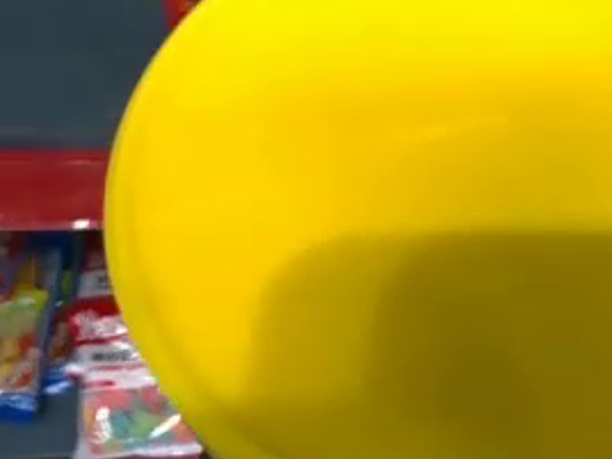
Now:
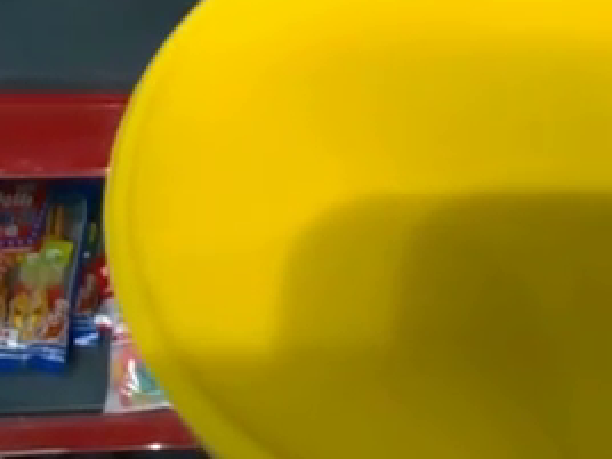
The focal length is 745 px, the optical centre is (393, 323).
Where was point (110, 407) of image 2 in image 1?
[80, 455]
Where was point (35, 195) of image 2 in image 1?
[9, 245]
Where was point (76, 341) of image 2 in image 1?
[47, 389]
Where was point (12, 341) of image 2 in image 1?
out of view
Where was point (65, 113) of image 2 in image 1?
[40, 169]
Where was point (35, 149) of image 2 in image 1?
[10, 203]
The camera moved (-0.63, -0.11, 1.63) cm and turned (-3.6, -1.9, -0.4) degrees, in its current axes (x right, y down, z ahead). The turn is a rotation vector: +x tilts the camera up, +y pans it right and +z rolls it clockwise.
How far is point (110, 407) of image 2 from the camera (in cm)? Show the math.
In image 1: (80, 455)
Lens distortion: small
Without the rotation = (80, 455) rotated by (3.6, 1.9, 0.4) degrees = (111, 404)
Shift in y = 404 - 407 = -3 px, too small to triangulate
Depth ~ 70.0 cm
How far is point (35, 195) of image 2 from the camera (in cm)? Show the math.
In image 1: (9, 245)
Lens distortion: small
Without the rotation = (9, 245) rotated by (3.6, 1.9, 0.4) degrees = (37, 196)
Shift in x = 37 - 35 = 2 px, too small to triangulate
Depth ~ 76.0 cm
